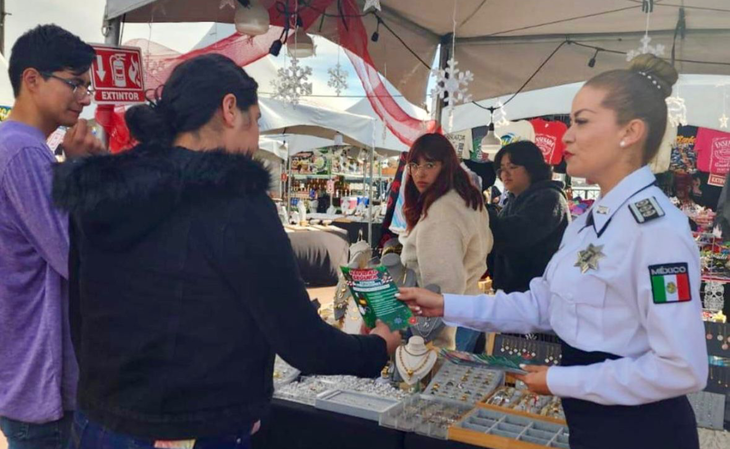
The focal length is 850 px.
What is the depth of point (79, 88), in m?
2.063
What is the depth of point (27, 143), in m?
1.912
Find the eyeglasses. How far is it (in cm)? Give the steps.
Position in the image: (73, 85)
Edge pixels: (41, 72), (92, 96)
Size in pixels = √((92 - 41)² + (96 - 72)²) = 56 px
True size ≈ 13.8 cm
Depth = focal length × true size / size in pixels = 850 × 13.8 / 56 = 209.5 cm
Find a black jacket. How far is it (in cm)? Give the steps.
Position in the image: (187, 295)
Edge pixels: (100, 157), (263, 412)
Size in pixels = √((263 - 100)² + (412 - 157)²) = 303 px
True size ≈ 55.3 cm
Depth = focal length × true size / size in pixels = 850 × 55.3 / 303 = 155.1 cm
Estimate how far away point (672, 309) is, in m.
1.515
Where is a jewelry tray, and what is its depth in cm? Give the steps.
Position in the image: (424, 415)
Edge pixels: (379, 418), (471, 408)
Size in pixels = √((471 - 379)² + (418 - 408)²) = 93 px
True size ≈ 24.8 cm
Depth = focal length × true size / size in pixels = 850 × 24.8 / 93 = 226.7 cm
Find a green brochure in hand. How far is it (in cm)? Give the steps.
Position in the image: (377, 297)
Edge pixels: (346, 266), (405, 328)
Size in pixels = √((405 - 346)² + (328 - 266)²) = 86 px
True size ≈ 19.1 cm
Depth = focal length × true size / size in pixels = 850 × 19.1 / 86 = 188.8 cm
